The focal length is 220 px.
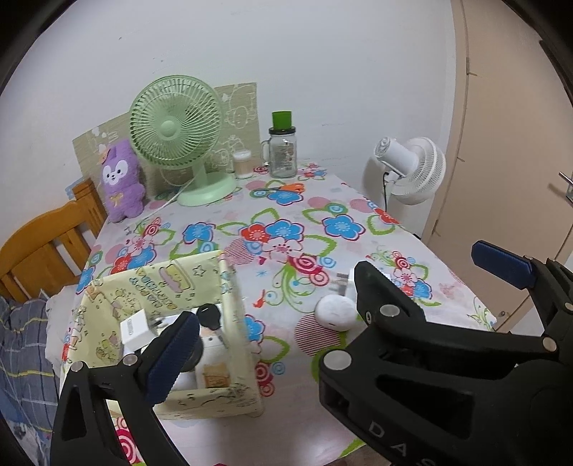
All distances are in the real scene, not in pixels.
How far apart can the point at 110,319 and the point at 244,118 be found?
0.62m

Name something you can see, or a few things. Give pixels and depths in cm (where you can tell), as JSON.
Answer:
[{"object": "black key", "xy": [210, 317], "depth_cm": 23.9}, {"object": "yellow fabric box", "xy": [201, 272], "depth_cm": 23.4}, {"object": "adapter", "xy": [345, 283]}, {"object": "white charger", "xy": [134, 329], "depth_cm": 20.9}]

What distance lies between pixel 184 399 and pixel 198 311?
0.468 feet

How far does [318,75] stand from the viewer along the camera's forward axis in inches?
21.44

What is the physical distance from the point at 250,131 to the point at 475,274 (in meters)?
1.39

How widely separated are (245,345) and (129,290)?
17.1cm

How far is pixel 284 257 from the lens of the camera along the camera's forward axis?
1.162 feet

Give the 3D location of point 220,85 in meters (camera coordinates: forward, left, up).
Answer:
(0.474, 0.195, 0.471)

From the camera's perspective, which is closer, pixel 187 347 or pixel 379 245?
pixel 187 347

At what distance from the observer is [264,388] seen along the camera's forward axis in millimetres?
207

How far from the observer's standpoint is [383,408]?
0.130 ft

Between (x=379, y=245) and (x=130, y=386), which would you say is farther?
(x=379, y=245)

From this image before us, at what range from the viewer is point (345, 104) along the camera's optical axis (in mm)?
642

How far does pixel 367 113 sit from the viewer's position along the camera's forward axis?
27.27 inches

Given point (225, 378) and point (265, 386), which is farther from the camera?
point (265, 386)

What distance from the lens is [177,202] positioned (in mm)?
534

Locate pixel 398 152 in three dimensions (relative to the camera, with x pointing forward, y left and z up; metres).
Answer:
(0.648, -0.387, 0.346)

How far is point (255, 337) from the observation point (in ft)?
0.83
